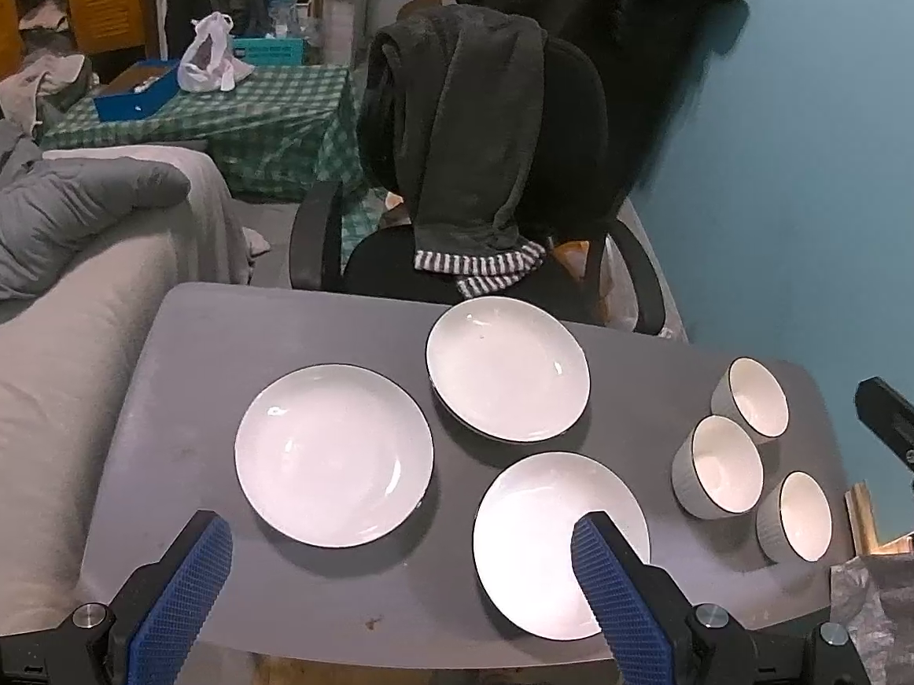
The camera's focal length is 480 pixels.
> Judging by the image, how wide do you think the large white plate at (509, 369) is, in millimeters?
168 millimeters
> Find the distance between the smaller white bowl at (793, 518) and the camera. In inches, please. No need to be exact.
15 inches
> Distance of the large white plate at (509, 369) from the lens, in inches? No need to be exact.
18 inches
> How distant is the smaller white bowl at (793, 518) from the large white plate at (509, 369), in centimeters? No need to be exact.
38 centimeters
